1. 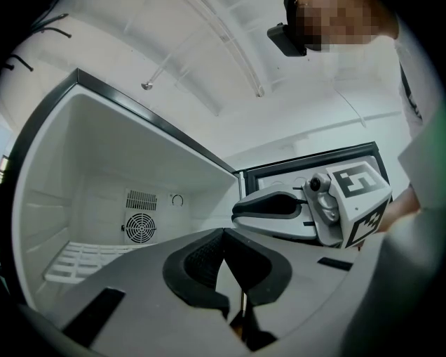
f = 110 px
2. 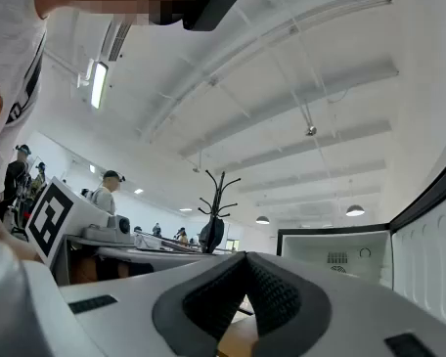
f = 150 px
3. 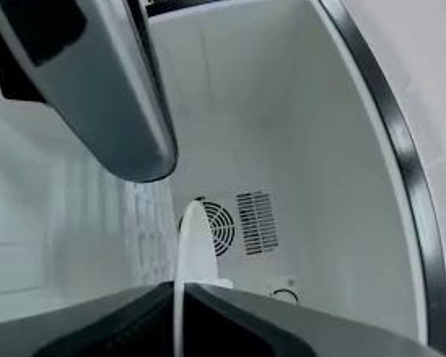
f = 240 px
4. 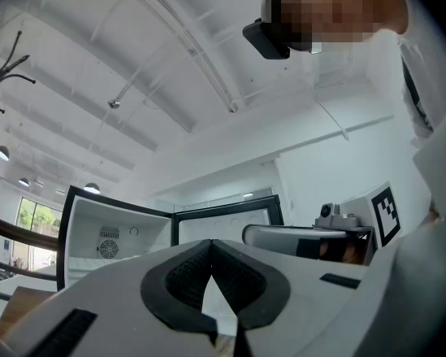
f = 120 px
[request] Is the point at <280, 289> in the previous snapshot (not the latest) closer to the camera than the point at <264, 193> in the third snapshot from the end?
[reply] Yes.
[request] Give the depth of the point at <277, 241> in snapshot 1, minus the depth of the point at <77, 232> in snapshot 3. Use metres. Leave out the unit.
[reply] -0.26
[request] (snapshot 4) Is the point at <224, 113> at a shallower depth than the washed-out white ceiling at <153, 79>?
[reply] No.
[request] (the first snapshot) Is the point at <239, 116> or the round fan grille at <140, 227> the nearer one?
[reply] round fan grille at <140, 227>
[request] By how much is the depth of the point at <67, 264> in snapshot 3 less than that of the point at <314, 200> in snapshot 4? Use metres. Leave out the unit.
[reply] 1.55
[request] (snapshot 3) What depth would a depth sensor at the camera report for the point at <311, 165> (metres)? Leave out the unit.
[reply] 0.30
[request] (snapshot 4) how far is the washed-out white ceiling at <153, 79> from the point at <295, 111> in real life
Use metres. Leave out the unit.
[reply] 3.06
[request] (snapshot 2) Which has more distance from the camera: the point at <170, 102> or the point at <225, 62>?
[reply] point at <170, 102>
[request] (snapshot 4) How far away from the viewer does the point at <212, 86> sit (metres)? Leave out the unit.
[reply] 2.16
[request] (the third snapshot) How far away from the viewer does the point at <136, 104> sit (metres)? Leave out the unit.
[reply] 0.06
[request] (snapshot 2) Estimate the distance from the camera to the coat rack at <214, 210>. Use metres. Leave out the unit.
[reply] 1.41
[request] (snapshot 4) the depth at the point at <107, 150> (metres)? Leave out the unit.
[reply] 3.10
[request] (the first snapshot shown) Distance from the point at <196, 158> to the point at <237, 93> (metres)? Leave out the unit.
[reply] 3.09
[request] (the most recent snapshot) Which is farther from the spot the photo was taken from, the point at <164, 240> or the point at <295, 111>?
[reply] point at <295, 111>
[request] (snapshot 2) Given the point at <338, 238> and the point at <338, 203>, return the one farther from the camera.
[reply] point at <338, 203>
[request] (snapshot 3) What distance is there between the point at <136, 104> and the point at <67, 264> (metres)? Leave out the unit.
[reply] 0.36
